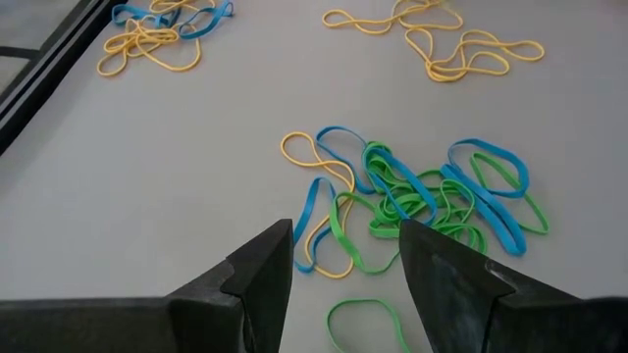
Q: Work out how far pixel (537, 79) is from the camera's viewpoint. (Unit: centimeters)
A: Approx. 31.0 cm.
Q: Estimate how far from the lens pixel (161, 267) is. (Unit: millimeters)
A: Approx. 231 mm.
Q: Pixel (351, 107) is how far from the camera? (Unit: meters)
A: Approx. 0.301 m.
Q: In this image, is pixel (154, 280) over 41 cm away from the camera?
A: No.
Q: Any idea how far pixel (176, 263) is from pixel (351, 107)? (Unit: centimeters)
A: Approx. 20.0 cm.
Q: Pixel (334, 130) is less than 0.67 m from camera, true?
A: Yes.
